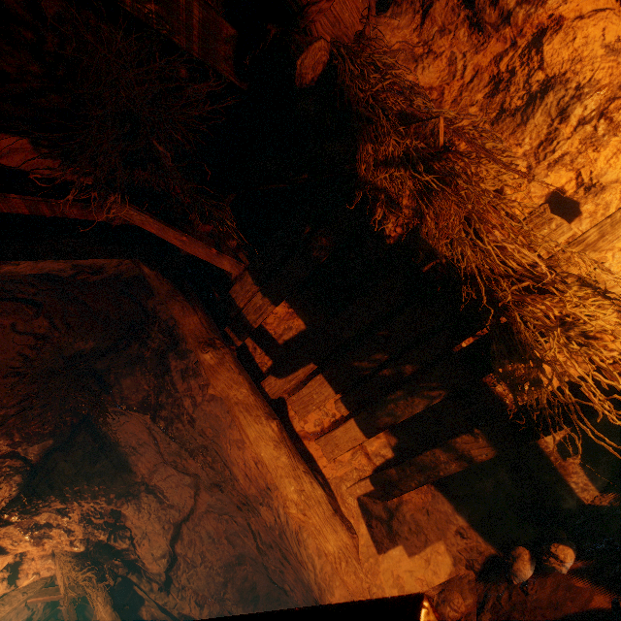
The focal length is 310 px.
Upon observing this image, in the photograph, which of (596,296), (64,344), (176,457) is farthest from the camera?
(176,457)

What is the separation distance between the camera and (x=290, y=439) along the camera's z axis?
317cm

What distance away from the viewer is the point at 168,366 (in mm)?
4566

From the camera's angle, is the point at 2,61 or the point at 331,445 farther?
the point at 331,445

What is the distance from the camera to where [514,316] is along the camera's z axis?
1777 mm

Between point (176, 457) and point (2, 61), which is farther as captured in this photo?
point (176, 457)

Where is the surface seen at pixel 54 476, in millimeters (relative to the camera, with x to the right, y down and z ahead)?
(-4030, 2623, 4895)

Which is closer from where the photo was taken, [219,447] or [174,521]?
[219,447]

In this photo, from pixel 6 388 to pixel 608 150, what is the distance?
6031 mm

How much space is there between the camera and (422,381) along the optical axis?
8.18 ft

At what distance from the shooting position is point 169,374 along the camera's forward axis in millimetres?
4547

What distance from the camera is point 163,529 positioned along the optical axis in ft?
17.4

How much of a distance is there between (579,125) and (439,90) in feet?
2.97

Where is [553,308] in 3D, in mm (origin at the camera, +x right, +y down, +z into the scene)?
(1335, -13, 1705)

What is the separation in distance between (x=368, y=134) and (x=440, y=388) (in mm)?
1898

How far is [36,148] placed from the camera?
7.34 feet

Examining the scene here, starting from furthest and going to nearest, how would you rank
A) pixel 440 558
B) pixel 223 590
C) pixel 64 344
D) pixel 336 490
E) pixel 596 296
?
pixel 223 590 → pixel 64 344 → pixel 336 490 → pixel 440 558 → pixel 596 296

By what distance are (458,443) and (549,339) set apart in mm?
1156

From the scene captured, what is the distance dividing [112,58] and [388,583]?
437 cm

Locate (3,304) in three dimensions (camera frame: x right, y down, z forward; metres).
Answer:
(-3.27, -0.07, 3.31)

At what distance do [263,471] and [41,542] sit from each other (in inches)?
185

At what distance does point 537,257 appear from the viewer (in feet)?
5.61

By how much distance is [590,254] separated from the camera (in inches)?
74.2
